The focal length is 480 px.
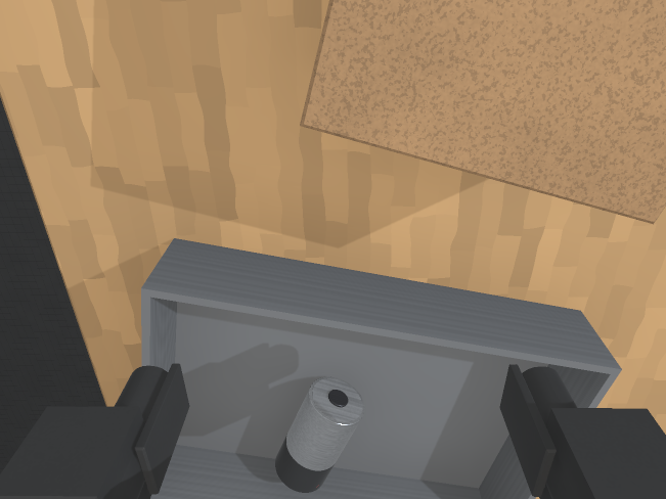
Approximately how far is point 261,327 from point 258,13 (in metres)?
0.12

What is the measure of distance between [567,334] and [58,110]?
7.90 inches

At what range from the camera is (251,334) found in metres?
0.21

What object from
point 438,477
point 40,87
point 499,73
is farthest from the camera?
point 438,477

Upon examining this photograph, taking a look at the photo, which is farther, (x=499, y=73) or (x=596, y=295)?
(x=596, y=295)

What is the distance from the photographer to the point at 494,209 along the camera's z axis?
7.08 inches

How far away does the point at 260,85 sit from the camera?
0.16 m

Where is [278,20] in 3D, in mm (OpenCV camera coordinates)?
(-17, -71, 151)

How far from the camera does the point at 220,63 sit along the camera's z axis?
15.7cm

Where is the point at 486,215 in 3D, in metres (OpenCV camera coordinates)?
(0.058, -0.013, 0.181)

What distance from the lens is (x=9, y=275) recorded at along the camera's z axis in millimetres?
1005

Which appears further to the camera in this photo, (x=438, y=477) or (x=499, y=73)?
(x=438, y=477)

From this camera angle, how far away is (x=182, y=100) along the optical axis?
0.16 m

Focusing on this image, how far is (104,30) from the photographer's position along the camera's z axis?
0.15 m

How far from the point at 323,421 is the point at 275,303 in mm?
64

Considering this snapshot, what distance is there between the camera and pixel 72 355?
1.11 metres

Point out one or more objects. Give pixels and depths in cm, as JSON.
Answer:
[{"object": "battery", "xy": [319, 434], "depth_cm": 20.1}, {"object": "tray", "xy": [405, 388], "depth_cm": 22.2}]

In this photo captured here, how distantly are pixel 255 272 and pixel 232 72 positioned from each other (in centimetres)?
7.0
